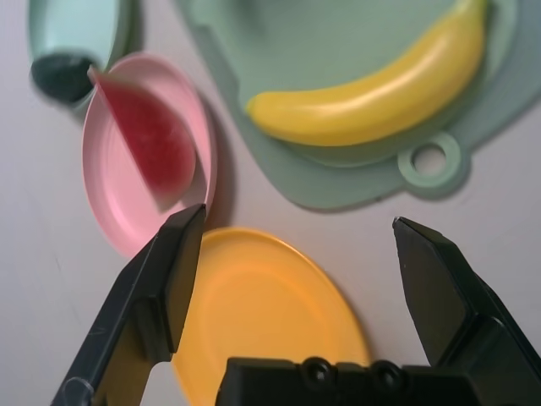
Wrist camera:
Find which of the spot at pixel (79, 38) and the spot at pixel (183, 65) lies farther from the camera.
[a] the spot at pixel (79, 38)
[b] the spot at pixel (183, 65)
a
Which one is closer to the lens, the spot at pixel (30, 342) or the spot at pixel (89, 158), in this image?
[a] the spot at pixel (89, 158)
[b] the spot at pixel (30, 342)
a
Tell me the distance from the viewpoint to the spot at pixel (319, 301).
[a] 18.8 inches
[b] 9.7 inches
b
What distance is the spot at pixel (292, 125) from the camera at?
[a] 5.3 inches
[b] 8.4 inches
b
